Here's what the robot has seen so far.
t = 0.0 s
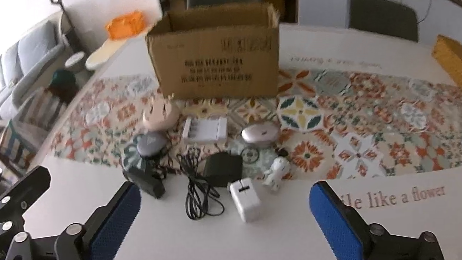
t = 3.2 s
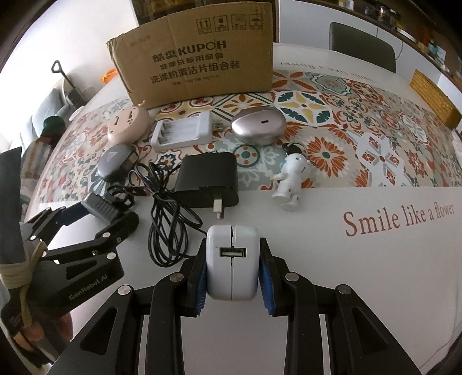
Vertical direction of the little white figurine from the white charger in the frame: up
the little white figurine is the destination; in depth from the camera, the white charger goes farther
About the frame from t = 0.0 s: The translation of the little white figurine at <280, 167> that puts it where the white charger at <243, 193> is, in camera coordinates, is 5.5 cm left, 2.1 cm down and 4.0 cm back.
